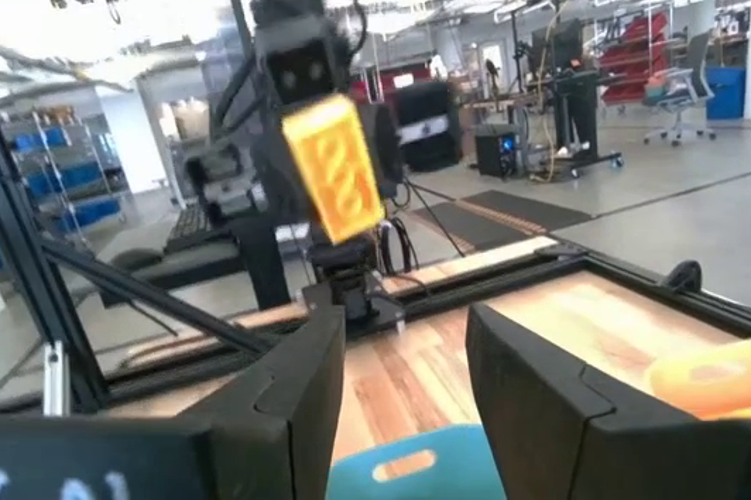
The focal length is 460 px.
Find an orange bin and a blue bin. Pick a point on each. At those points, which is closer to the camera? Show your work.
Orange bin: at (741, 380), depth ≈ 35.3 cm
Blue bin: at (726, 78), depth ≈ 481.0 cm
Comparison: 35.3 < 481.0
Answer: orange bin
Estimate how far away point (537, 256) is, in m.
0.742
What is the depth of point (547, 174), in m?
4.565
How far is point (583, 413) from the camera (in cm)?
5.9
